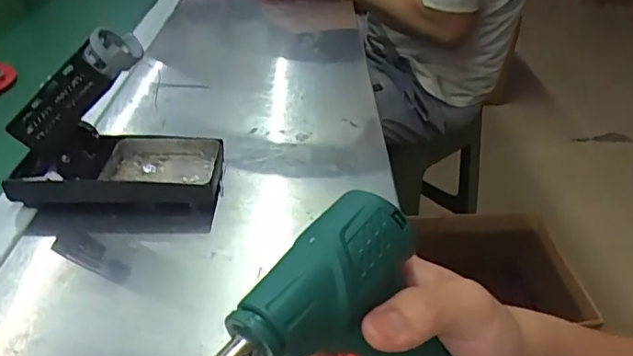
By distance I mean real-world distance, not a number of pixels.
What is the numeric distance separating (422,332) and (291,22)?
94.6 centimetres

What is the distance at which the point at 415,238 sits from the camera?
1041 millimetres

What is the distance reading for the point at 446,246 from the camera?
1.078 m

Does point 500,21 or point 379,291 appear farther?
point 500,21

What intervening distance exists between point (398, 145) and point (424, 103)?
0.333 ft

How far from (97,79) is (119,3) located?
742 mm

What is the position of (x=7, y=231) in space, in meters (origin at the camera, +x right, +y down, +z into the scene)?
(-0.249, 0.043, 0.428)

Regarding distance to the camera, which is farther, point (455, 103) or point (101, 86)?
point (455, 103)

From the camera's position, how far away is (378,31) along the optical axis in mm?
1171

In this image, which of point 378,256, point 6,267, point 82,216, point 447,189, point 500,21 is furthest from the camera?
point 447,189

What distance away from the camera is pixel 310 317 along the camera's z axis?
0.676 ft

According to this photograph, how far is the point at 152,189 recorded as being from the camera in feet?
1.420

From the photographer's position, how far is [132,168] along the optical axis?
0.482 meters

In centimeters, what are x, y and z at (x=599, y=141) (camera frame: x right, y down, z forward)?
(110.1, -14.3, 206.8)

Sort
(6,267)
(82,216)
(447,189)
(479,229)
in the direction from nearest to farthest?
(6,267) < (82,216) < (479,229) < (447,189)

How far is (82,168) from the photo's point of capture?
1.504 feet

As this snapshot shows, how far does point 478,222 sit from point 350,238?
897 millimetres

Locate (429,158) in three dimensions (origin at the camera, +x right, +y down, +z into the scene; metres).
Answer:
(0.244, -0.042, 1.145)

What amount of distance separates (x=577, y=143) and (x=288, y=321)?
2.078 meters

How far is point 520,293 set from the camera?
1241mm

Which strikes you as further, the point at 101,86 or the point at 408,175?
the point at 408,175

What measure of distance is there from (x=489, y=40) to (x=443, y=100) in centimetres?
14.8

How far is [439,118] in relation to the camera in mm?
1067
